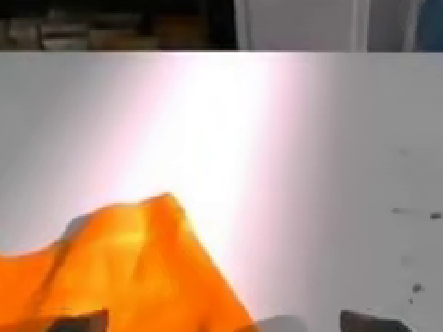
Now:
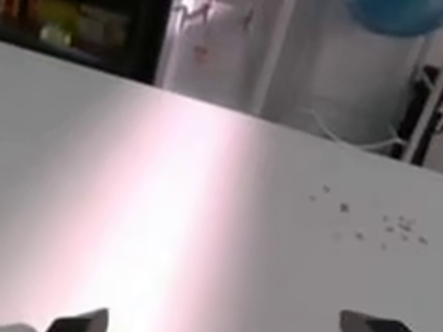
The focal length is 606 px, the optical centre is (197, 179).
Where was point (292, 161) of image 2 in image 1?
[392, 131]
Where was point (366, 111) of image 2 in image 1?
out of view
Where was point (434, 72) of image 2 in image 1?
out of view
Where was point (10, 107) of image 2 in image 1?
out of view
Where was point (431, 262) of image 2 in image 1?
out of view
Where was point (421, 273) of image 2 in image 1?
out of view
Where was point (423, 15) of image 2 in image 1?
out of view
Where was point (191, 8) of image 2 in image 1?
out of view
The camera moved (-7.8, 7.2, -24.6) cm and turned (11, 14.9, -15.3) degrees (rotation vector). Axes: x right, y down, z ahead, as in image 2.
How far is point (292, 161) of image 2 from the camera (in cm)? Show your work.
In image 1: (392, 131)
Lens distortion: small
Without the rotation = (392, 131) rotated by (-11, -14.9, 15.3) degrees = (221, 277)
Parallax in y = 277 - 161 = 116 px
Pixels from centre = 277 - 179 = 98 px
Depth = (focal length * move down - pixels from centre * move ahead) / parallax = (606 * 7.2 - 98 * (-24.6)) / 116 = (4363.2 - (-2410.8)) / 116 = 6774 / 116 = 58.4 cm
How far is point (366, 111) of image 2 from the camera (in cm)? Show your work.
In image 1: out of view, so can't triangulate
Depth ~ 193.8 cm
